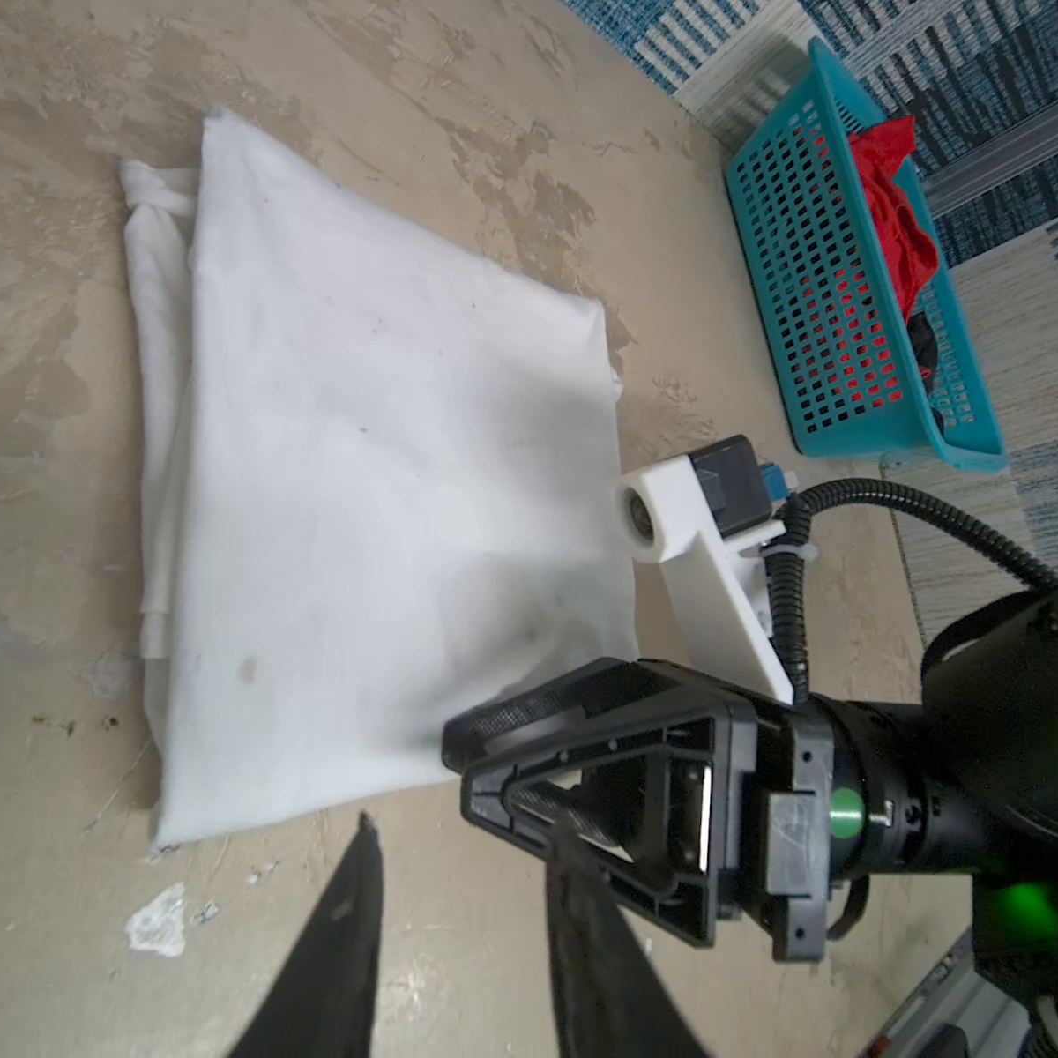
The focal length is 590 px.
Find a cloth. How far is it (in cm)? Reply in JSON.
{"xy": [388, 567], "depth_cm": 23.4}
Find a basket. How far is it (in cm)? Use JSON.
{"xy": [841, 350], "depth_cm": 48.5}
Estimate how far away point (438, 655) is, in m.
0.238
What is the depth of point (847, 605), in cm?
52.4
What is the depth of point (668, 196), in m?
0.496
